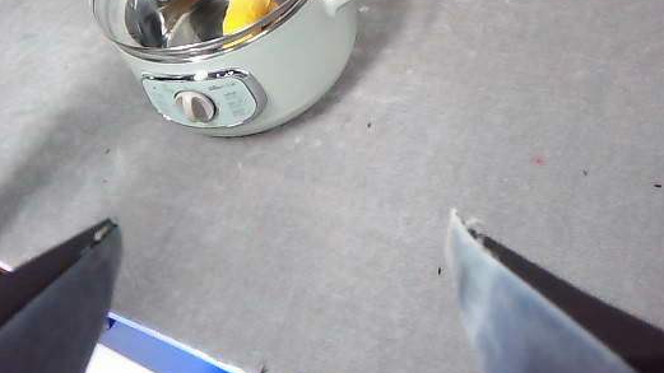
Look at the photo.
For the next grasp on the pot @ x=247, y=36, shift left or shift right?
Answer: Easy: left.
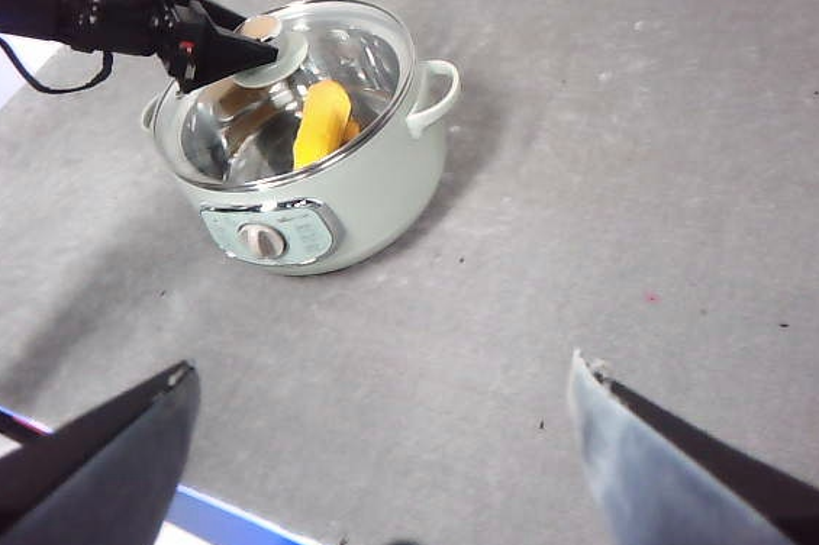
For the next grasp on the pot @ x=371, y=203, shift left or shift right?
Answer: Easy: left.
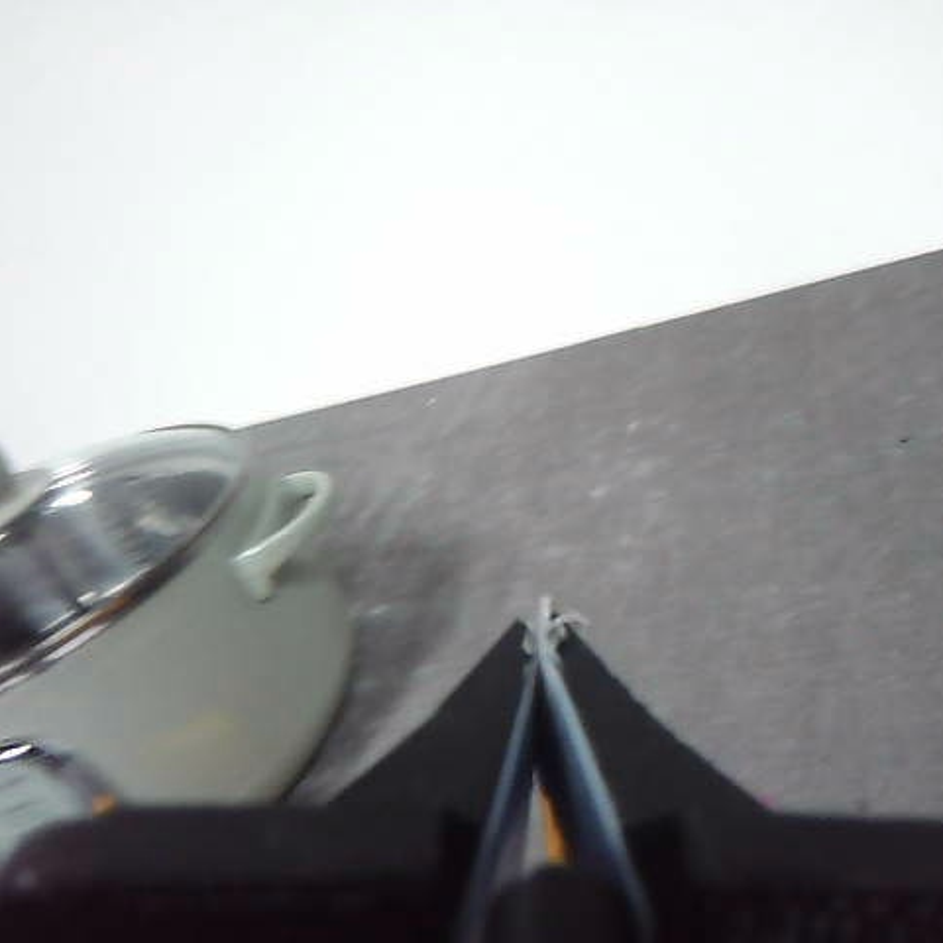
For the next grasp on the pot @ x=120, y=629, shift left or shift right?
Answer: Easy: left.
